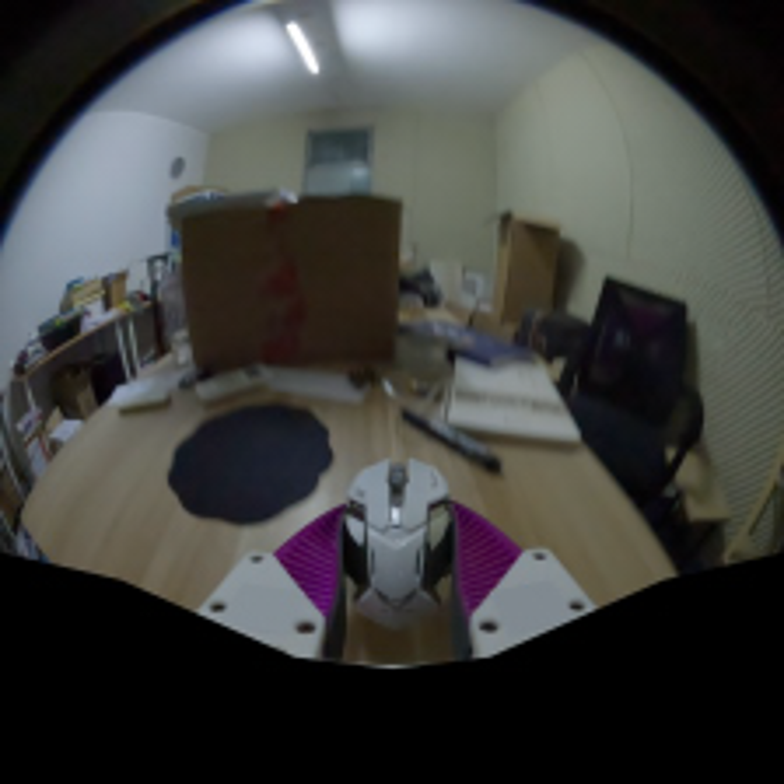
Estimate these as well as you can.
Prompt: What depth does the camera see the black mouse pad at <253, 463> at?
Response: approx. 301 mm

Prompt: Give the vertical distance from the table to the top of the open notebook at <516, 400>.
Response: approx. 17 mm

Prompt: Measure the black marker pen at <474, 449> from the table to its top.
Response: approx. 16 mm

